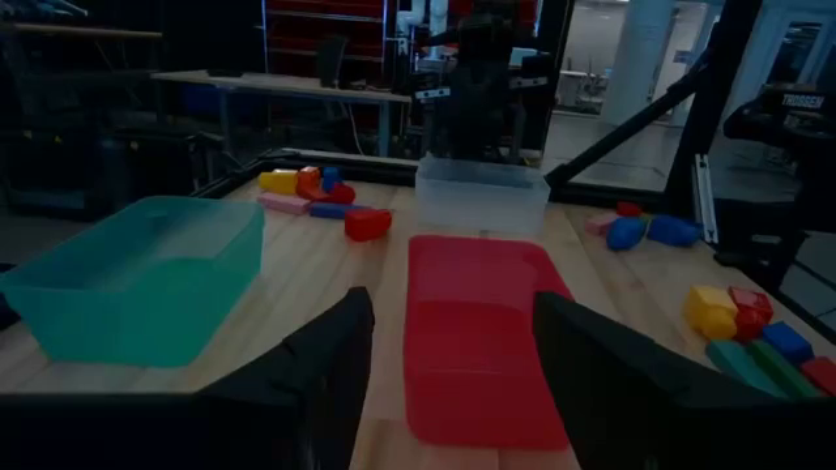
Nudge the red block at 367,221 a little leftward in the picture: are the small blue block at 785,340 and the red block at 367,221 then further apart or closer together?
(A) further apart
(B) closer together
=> A
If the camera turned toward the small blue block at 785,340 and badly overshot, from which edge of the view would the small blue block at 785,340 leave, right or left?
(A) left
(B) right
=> A
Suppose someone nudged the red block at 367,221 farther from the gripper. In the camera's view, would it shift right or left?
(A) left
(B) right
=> A
